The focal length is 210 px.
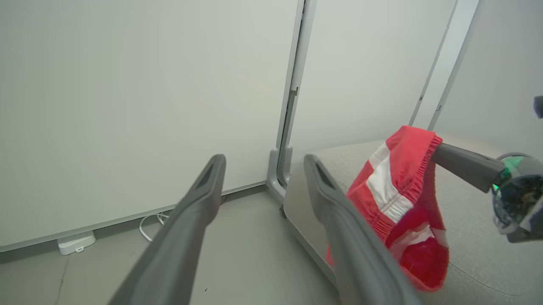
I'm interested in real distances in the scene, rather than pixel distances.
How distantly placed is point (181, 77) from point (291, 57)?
38.7 cm

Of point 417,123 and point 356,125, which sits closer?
point 356,125

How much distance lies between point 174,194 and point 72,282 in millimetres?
343

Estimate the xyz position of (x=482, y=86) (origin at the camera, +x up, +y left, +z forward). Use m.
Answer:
(0.316, -1.106, 1.035)

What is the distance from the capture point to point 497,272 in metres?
0.304

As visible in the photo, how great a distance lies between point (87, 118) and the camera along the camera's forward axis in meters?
0.498

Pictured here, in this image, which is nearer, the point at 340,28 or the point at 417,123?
the point at 340,28

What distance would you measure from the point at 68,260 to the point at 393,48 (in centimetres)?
150.0

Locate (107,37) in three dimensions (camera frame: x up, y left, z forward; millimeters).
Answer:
(249, 378, 457)

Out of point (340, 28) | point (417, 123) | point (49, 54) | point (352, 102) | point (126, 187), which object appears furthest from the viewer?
point (417, 123)

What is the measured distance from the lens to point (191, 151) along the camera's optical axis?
684mm

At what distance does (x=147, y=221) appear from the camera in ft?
2.420

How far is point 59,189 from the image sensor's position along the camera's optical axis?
52.2cm

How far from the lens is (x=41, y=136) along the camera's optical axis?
18.10 inches

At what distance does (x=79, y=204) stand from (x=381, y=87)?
4.327 feet

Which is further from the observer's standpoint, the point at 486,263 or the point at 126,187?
the point at 126,187

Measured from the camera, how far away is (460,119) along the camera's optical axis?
1142 mm

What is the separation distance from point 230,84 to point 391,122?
3.540 feet

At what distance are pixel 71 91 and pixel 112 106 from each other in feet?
0.284

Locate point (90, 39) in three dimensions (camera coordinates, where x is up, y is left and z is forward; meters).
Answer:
(0.240, 0.406, 0.442)

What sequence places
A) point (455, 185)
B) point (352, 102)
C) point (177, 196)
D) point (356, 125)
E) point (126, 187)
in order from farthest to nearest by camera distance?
point (356, 125), point (352, 102), point (177, 196), point (126, 187), point (455, 185)

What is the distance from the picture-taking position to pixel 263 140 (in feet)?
2.722

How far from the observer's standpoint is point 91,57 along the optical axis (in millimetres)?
456
